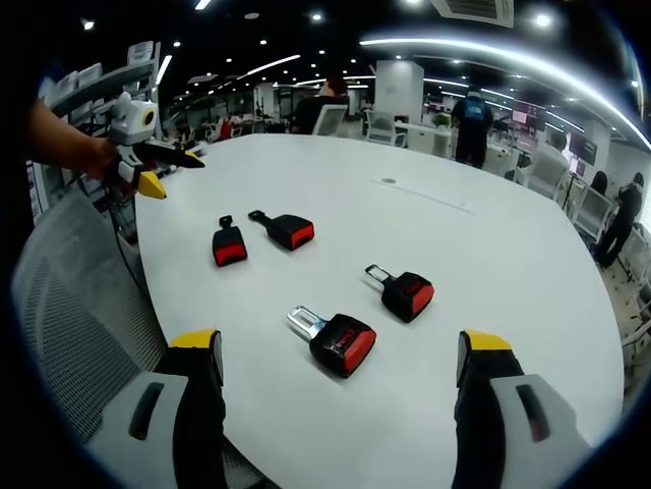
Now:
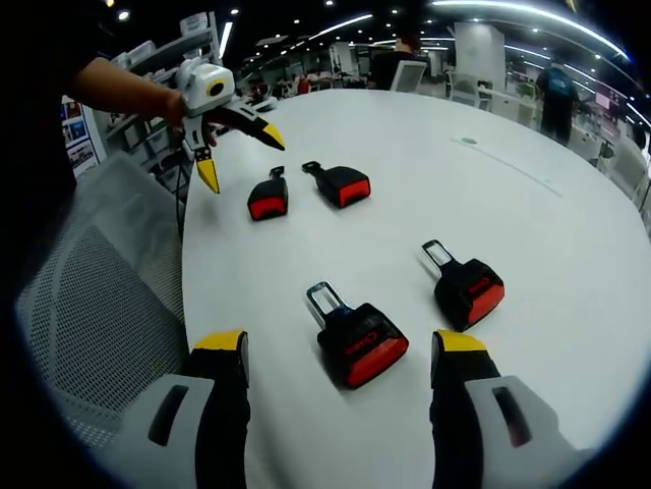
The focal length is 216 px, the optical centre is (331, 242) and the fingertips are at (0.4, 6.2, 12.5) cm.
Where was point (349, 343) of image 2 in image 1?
[335, 341]
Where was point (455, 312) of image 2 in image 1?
[399, 309]
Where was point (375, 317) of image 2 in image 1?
[348, 321]
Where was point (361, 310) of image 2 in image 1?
[335, 319]
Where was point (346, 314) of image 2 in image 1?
[324, 325]
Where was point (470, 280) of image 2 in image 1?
[406, 285]
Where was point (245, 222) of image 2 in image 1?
[211, 268]
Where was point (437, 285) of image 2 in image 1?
[383, 295]
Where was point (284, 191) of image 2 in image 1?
[241, 238]
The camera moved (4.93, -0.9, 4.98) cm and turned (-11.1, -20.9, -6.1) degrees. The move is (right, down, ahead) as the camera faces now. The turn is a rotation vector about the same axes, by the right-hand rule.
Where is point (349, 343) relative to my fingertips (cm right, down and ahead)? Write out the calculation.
Match in image 1: (335, 341)
Lens distortion: small
Without the rotation = (335, 341) rotated by (11.1, 20.9, 6.1) degrees = (406, 302)
Parallax in x = 406 − 349 = 57 px
Pixels from centre = 406 − 331 = 75 px
Depth = (focal length × move right − pixels from centre × move ahead) / parallax = (216 × 4.93 − 75 × 4.98) / 57 = (1064.88 − 373.5) / 57 = 691.38 / 57 = 12.1 cm
Right of the camera ≈ 1.1 cm
Down from the camera ≈ 6.2 cm
Offset = (right, down, depth) − fingertips = (1.1, 6.2, 12.1) − (0.4, 6.2, 12.5) = (0.7, 0.0, -0.4) cm
Would the fingertips close on that exact spot? yes
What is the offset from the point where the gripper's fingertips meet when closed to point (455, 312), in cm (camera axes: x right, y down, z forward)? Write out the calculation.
Match in image 1: (399, 309)
Lens distortion: too large to triangulate
Depth by eye ≈ 13.6 cm
Right of the camera ≈ 9.3 cm
Down from the camera ≈ 5.3 cm
Offset = (right, down, depth) − fingertips = (9.3, 5.3, 13.6) − (0.4, 6.2, 12.5) = (8.9, -0.9, 1.1) cm
Would the fingertips close on that exact spot? no
